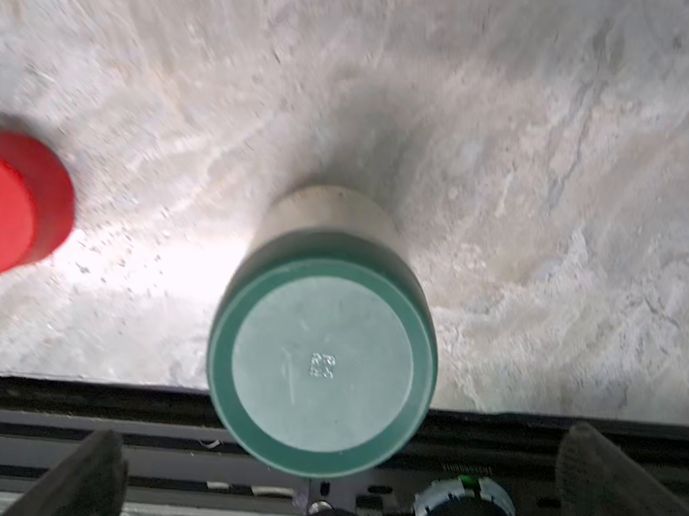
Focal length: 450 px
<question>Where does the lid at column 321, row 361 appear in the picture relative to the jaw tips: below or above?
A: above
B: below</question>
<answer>A</answer>
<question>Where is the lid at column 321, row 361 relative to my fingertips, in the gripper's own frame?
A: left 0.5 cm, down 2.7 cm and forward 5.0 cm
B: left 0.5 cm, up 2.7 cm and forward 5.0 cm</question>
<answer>A</answer>
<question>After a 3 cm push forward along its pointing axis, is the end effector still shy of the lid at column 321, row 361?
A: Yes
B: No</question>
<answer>A</answer>
